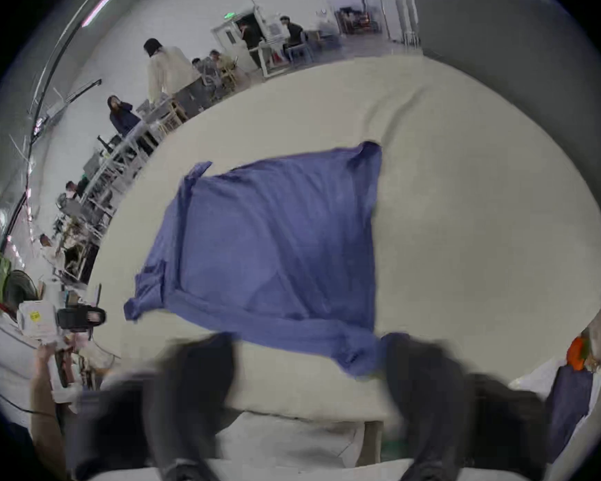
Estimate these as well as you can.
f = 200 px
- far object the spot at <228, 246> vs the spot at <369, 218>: The spot at <228, 246>.
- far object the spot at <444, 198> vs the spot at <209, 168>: The spot at <209, 168>.
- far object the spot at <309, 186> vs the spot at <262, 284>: The spot at <309, 186>.
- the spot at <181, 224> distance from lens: 412 mm.
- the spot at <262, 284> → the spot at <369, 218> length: 180 mm.
